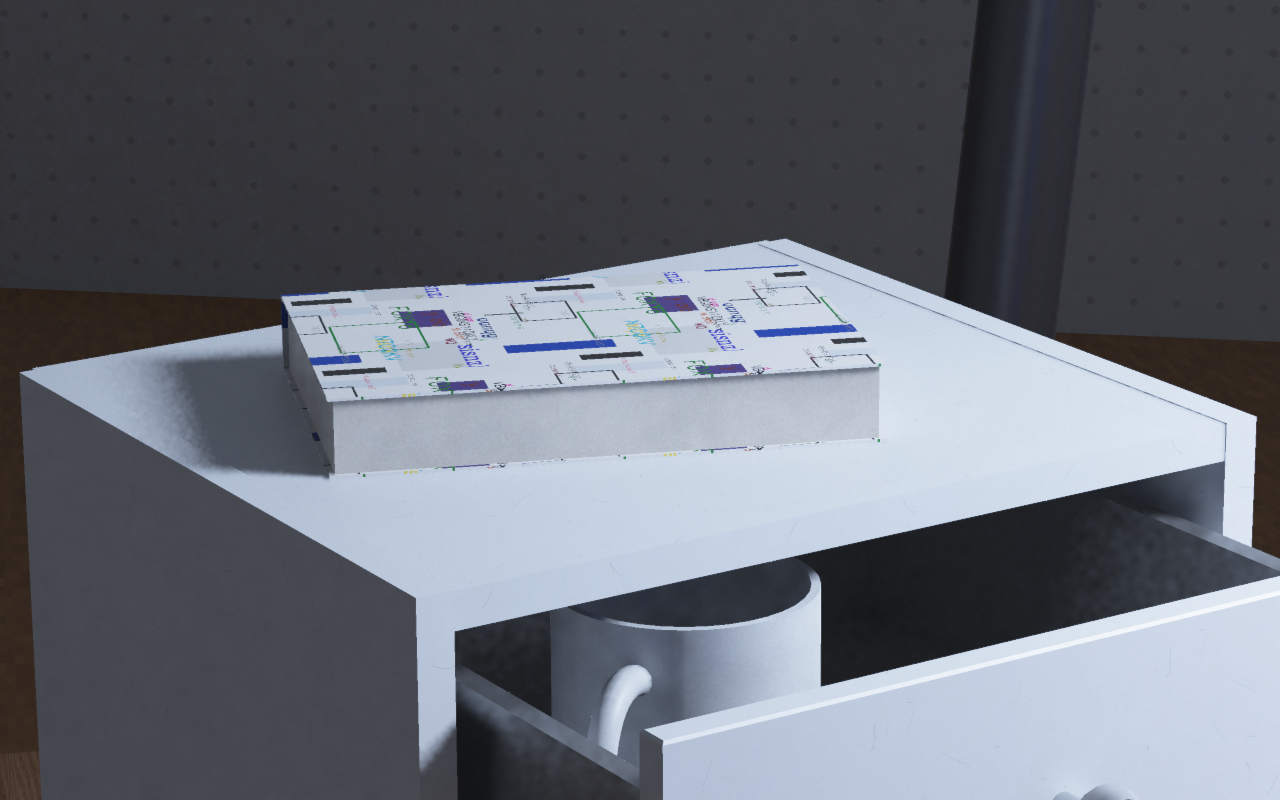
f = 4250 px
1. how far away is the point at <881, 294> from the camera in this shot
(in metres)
1.56 metres
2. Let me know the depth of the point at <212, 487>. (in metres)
1.35 metres
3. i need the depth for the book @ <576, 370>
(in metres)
1.38 metres
